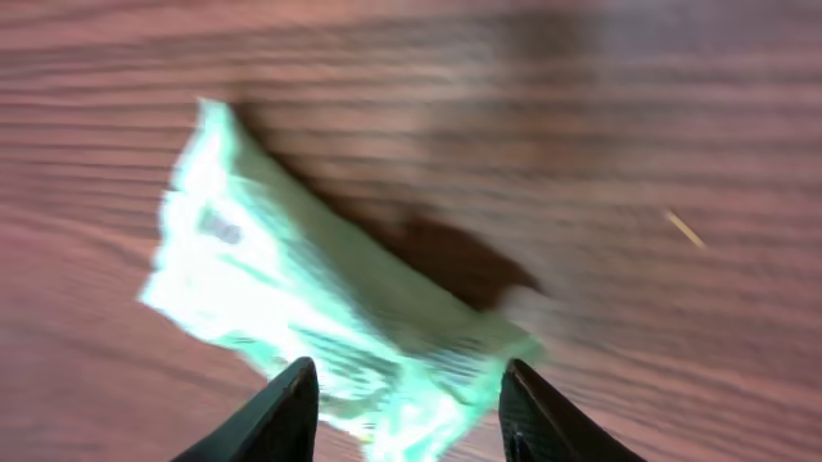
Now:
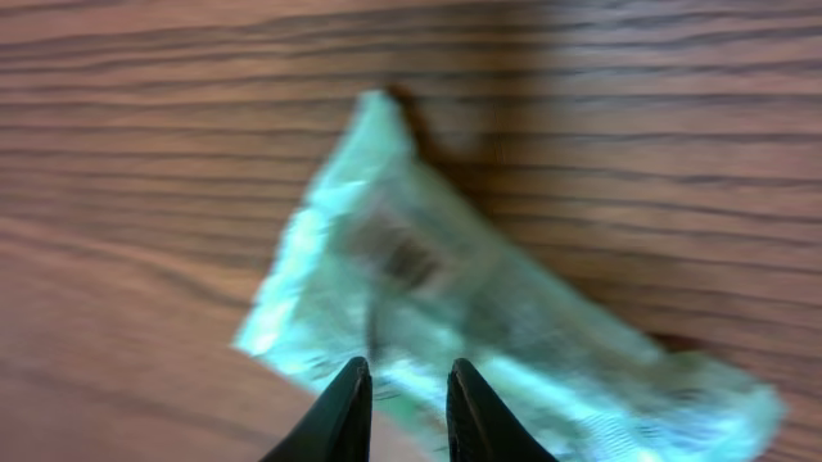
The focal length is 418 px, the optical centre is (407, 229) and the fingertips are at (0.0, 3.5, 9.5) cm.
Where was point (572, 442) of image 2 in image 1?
[388, 378]
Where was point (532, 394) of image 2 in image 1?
[352, 340]
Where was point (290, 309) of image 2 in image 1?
[177, 273]
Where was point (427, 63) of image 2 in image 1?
[266, 76]
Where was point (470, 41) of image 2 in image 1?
[296, 58]
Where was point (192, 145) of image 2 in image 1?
[109, 140]
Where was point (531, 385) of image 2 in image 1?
[347, 333]
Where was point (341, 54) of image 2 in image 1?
[203, 68]
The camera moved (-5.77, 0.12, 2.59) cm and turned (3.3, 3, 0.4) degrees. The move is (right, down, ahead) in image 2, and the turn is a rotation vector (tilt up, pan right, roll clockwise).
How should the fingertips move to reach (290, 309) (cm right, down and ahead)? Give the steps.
Same point in image 1: (177, 273)
Lens distortion: small
Without the rotation = (177, 273) rotated by (-3.3, -3, -0.4) degrees = (146, 301)
Shift in x = 146 - 290 = -144 px
Pixels from centre = 146 - 407 = -261 px
Depth = (focal length * move right - pixels from centre * move ahead) / shift = (418 * (-5.77) - (-261) * 2.59) / (-144) = (-2411.86 - (-675.99)) / (-144) = -1735.87 / (-144) = 12.1 cm
Right of the camera = (x - centre x) * depth / focal length = (290 - 407) * 12.1 / 418 = -3.4 cm
Down from the camera = (y - centre y) * depth / focal length = (309 - 229) * 12.1 / 418 = 2.3 cm
From the fingertips = (right, down, depth) - fingertips = (-3.4, 2.3, 12.1) - (0.0, 3.5, 9.5) = (-3.4, -1.2, 2.6) cm
Between the fingers? no
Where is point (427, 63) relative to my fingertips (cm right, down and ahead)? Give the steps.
Same point in image 1: (266, 76)
Lens distortion: small
Without the rotation = (266, 76) rotated by (-3.3, -3, -0.4) degrees = (243, 101)
Shift in x = 243 - 427 = -184 px
Pixels from centre = 243 - 407 = -164 px
Depth = (focal length * move right - pixels from centre * move ahead) / shift = (418 * (-5.77) - (-164) * 2.59) / (-184) = (-2411.86 - (-424.76)) / (-184) = -1987.1 / (-184) = 10.8 cm
Right of the camera = (x - centre x) * depth / focal length = (427 - 407) * 10.8 / 418 = 0.5 cm
Down from the camera = (y - centre y) * depth / focal length = (63 - 229) * 10.8 / 418 = -4.3 cm
From the fingertips = (right, down, depth) - fingertips = (0.5, -4.3, 10.8) - (0.0, 3.5, 9.5) = (0.5, -7.8, 1.3) cm
Between the fingers? no
